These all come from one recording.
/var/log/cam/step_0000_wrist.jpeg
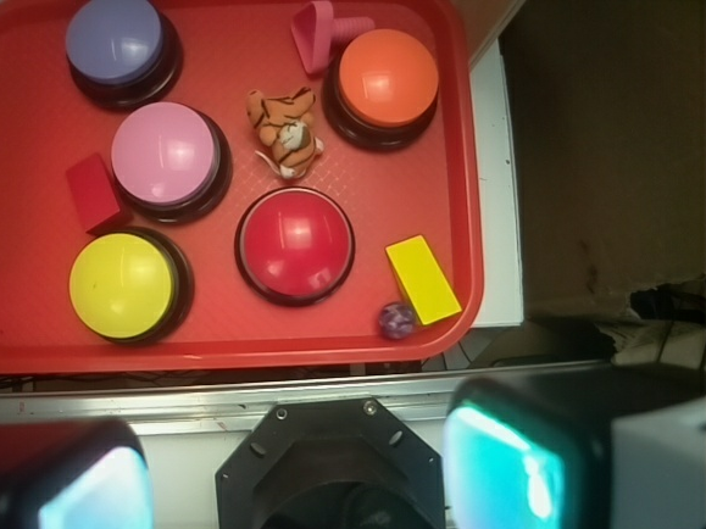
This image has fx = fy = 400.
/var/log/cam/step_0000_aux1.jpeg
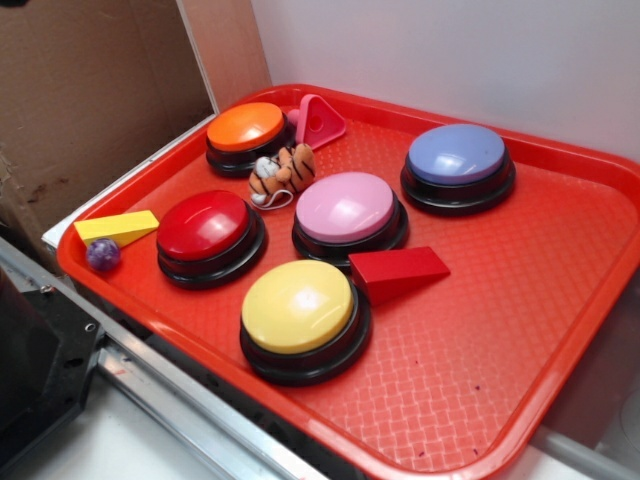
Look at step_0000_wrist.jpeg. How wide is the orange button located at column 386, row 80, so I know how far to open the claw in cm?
7.1 centimeters
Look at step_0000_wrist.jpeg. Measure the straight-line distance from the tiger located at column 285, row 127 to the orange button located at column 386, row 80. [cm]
7.9 centimeters
